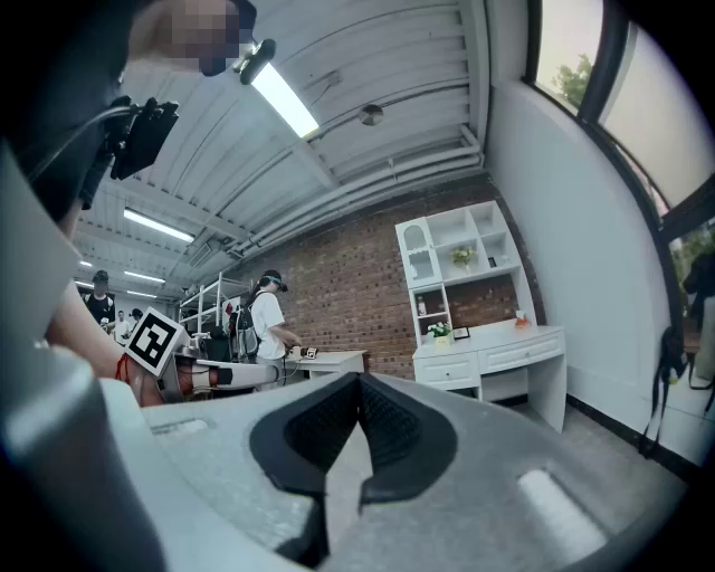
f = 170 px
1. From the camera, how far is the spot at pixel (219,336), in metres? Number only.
1.841
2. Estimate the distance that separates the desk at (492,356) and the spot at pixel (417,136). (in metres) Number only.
2.295
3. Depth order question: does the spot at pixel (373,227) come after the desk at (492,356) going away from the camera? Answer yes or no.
Yes.
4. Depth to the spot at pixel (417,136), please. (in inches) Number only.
60.3
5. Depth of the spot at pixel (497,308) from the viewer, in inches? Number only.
53.3
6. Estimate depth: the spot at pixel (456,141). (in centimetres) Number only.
151.2
